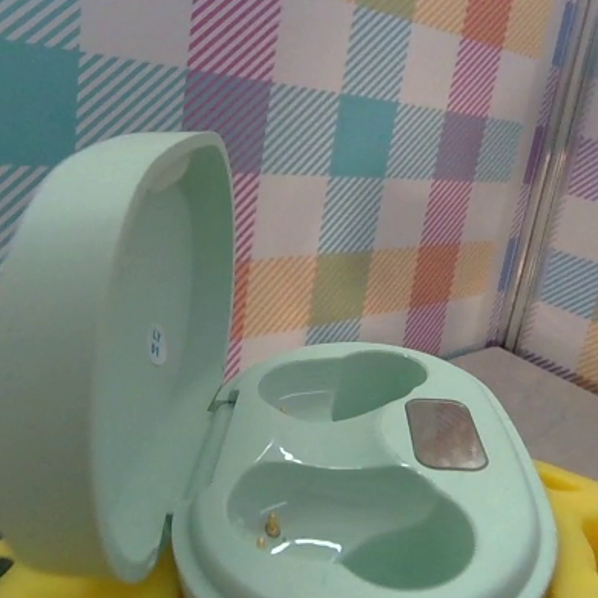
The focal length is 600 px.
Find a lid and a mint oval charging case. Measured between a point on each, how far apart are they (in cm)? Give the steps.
Lid: at (66, 466), depth ≈ 4.8 cm
Mint oval charging case: at (348, 486), depth ≈ 6.8 cm
Gap across the image ≈ 2.4 cm
Depth gap = 6.8 - 4.8 = 2.0 cm
Straight-line distance = sqrt(gap across the image^2 + depth gap^2) = sqrt(2.4^2 + 2.0^2) = 3.1 cm
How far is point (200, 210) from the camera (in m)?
0.09
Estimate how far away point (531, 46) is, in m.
0.83
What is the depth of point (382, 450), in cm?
7.1
